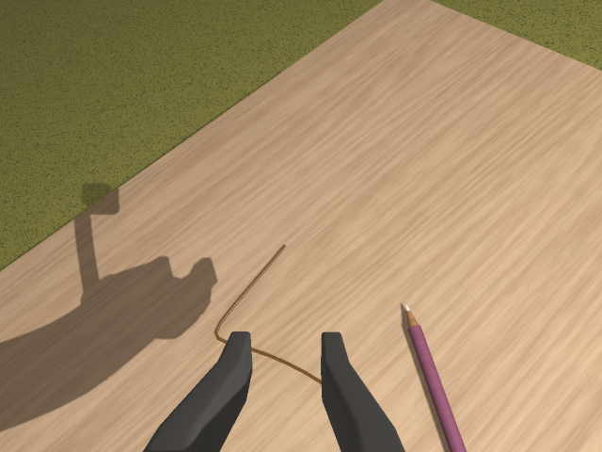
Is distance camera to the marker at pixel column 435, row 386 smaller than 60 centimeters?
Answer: Yes.
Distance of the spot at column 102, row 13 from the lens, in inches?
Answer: 89.6 inches.
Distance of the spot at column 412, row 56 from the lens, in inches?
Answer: 21.5 inches.
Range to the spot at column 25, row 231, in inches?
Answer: 59.5 inches.
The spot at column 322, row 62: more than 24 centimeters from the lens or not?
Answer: Yes.
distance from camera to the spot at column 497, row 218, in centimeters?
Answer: 39.7 centimeters.
